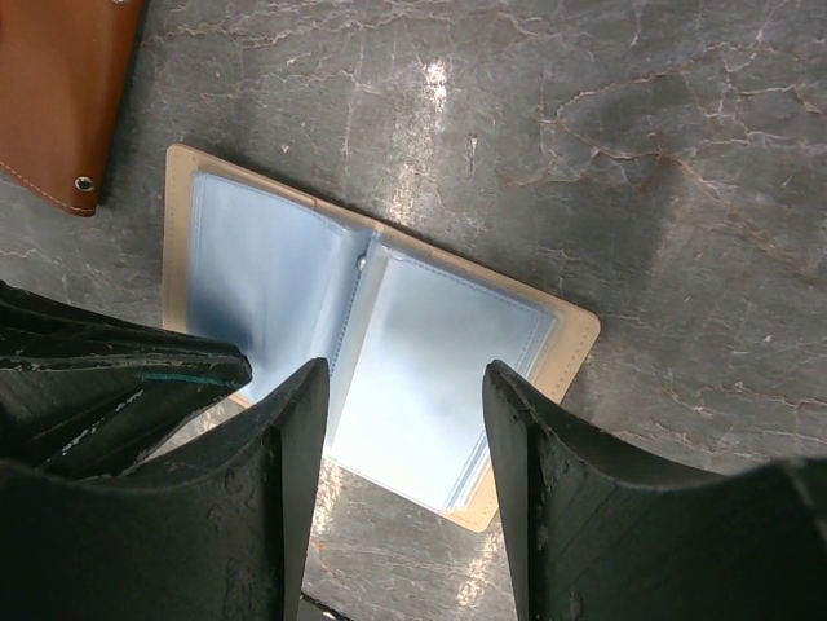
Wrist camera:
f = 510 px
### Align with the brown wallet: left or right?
left

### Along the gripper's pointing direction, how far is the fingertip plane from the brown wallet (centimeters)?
approximately 9.9 cm

